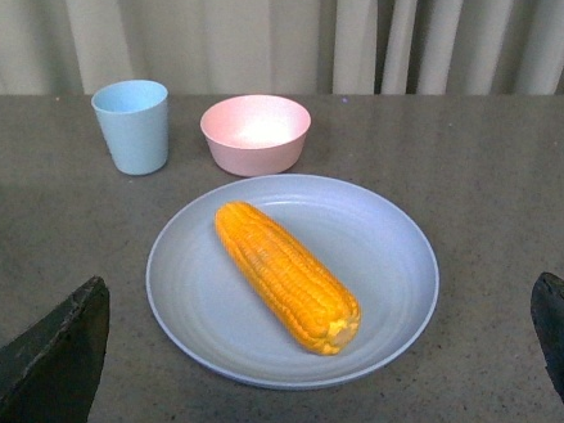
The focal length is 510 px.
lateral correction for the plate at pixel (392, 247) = right
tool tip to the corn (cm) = 26.9
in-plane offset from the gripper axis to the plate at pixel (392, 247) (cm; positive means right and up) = (9.0, -20.5)
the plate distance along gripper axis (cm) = 27.4
